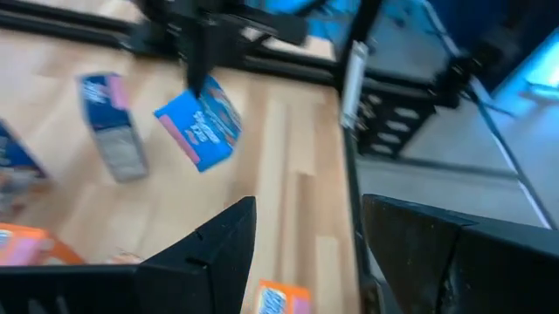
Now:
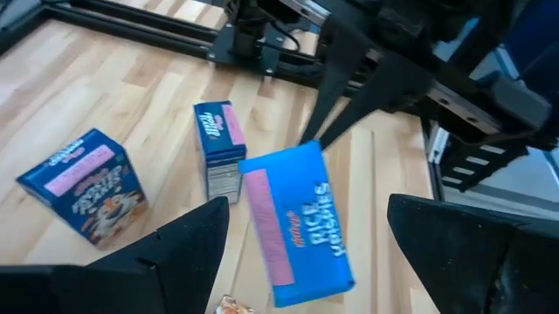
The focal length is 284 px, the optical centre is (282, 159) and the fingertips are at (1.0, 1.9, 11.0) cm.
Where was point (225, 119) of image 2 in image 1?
[112, 89]
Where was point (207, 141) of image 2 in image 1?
[93, 109]
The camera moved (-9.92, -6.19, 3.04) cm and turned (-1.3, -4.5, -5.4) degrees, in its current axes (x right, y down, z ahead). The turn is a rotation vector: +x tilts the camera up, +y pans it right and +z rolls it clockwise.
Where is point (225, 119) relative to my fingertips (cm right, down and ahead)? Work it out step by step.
In image 1: (112, 89)
Lens distortion: small
Without the rotation = (112, 89) rotated by (1.3, 4.5, 5.4) degrees = (147, 71)
Parallax in x = 147 - 225 = -78 px
Pixels from centre = 147 - 282 = -135 px
Depth = (focal length · move right - pixels from centre · move ahead) / parallax = (284 · (-9.92) - (-135) · 3.04) / (-78) = (-2817.28 - (-410.4)) / (-78) = -2406.88 / (-78) = 30.9 cm
Right of the camera = (x - centre x) · depth / focal length = (225 - 282) · 30.9 / 284 = -6.2 cm
Down from the camera = (y - centre y) · depth / focal length = (119 - 159) · 30.9 / 284 = -4.4 cm
Offset = (right, down, depth) - fingertips = (-6.2, -4.4, 30.9) - (1.0, 1.9, 11.0) = (-7.2, -6.3, 19.9) cm
Between the fingers? no
